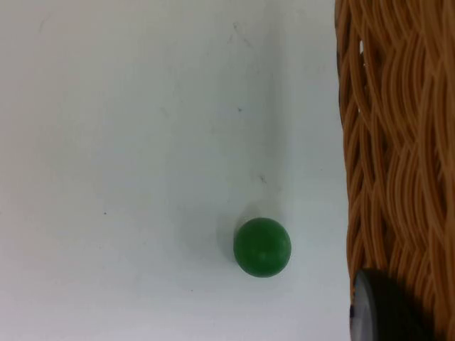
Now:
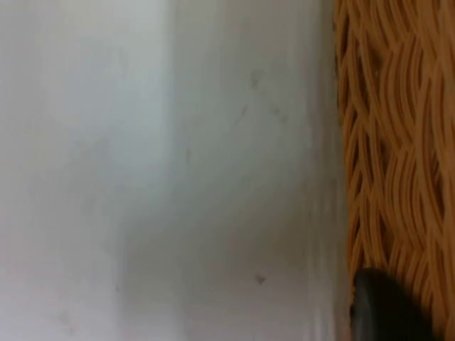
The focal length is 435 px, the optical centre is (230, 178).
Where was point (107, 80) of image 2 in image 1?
[175, 23]
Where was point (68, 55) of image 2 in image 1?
[161, 13]
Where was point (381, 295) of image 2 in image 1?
on the gripper
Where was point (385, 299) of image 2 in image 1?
on the gripper
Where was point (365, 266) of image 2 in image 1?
on the gripper
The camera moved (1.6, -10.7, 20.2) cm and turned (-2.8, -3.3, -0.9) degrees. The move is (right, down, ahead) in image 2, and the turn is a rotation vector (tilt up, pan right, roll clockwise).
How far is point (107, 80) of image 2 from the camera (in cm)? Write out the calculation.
Same point in image 1: (175, 23)
Lens distortion: small
With the camera's turn undone = (175, 23) rotated by (2.8, 3.3, 0.9) degrees = (202, -1)
Parallax in x = 202 - 107 = 95 px
Pixels from centre = 202 - 230 = -28 px
Depth = (focal length · move right - pixels from centre · move ahead) / parallax = (435 · 1.6 - (-28) · 20.2) / 95 = (696 - (-565.6)) / 95 = 1261.6 / 95 = 13.3 cm
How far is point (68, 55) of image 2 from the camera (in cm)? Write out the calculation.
Same point in image 1: (161, 13)
Lens distortion: small
With the camera's turn undone = (161, 13) rotated by (2.8, 3.3, 0.9) degrees = (188, -11)
Parallax in x = 188 - 68 = 120 px
Pixels from centre = 188 - 230 = -42 px
Depth = (focal length · move right - pixels from centre · move ahead) / parallax = (435 · 1.6 - (-42) · 20.2) / 120 = (696 - (-848.4)) / 120 = 1544.4 / 120 = 12.9 cm
